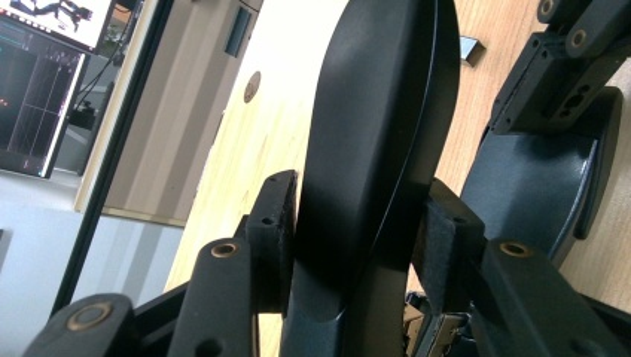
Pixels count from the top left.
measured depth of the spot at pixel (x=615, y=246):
0.121 meters.
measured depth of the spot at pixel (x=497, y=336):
0.061 meters.
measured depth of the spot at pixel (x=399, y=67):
0.061 meters.
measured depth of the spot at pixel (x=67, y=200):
1.300 meters.
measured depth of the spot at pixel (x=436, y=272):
0.077 meters.
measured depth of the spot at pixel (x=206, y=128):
1.484 meters.
